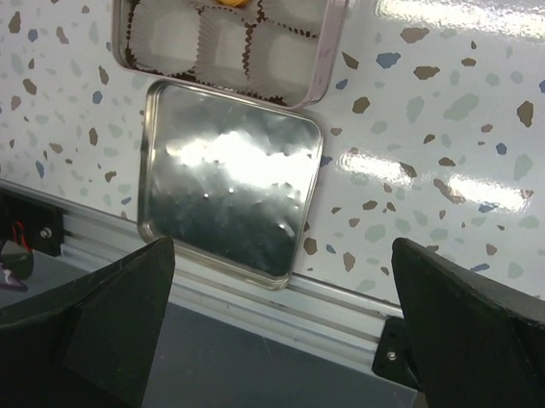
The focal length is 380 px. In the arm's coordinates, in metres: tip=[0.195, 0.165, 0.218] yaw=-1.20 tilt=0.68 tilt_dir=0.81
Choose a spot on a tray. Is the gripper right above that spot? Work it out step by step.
Tray: pixel (230, 163)
Where the gripper would land: (360, 162)
Error right in the image ≈ -0.128 m
Error up in the image ≈ -0.007 m
Image right, in the arm's axes = (cos(yaw), sin(yaw)) = (cos(-1.20), sin(-1.20)) = (0.362, -0.932)
Image up, in the arm's axes = (-sin(yaw), cos(yaw)) = (0.932, 0.362)
Move = error right * image right + error up * image up = -0.128 * (0.362, -0.932) + (-0.007) * (0.932, 0.362) = (-0.053, 0.117) m
Goal = tip + move = (0.195, 0.165) + (-0.053, 0.117) = (0.142, 0.282) m
Length of the move = sqrt((-0.053)^2 + 0.117^2) = 0.128 m
Lined up (within 0.02 m)? 0.128 >= 0.02, so no
